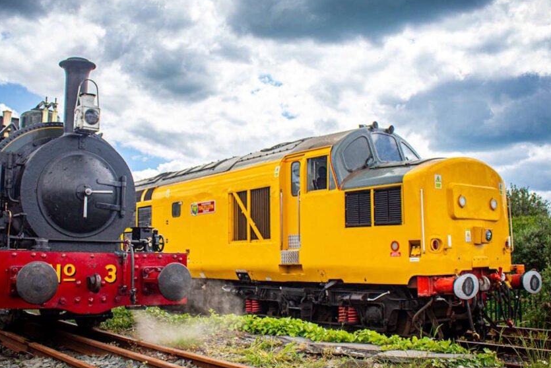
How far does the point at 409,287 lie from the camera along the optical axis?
311 inches

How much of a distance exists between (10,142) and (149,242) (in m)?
2.44

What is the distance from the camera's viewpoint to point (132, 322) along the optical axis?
8.83 m

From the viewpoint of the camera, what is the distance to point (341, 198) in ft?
28.3

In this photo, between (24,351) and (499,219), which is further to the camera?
(499,219)

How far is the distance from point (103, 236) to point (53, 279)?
61.4 inches

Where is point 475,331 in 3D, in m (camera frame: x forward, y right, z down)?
(8.04, 2.79, 2.06)

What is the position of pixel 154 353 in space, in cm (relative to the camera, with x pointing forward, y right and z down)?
(659, -143, 199)

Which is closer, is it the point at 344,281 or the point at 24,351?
the point at 24,351

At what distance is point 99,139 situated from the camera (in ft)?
26.4

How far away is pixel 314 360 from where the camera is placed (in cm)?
617

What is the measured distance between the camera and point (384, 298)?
27.1ft

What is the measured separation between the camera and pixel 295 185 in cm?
943

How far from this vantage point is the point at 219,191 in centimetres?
1101

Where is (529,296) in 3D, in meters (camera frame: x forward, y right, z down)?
(10.81, 4.74, 2.10)

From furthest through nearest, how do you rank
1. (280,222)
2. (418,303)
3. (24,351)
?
(280,222) → (418,303) → (24,351)

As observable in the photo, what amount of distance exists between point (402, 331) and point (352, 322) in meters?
0.76

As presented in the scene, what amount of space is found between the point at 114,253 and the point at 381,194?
12.5 ft

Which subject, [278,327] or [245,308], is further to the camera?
[245,308]

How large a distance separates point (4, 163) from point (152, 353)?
10.6 ft

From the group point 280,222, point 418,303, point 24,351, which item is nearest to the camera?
point 24,351

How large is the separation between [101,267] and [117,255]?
265 mm

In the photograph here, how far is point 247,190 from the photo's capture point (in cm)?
1025
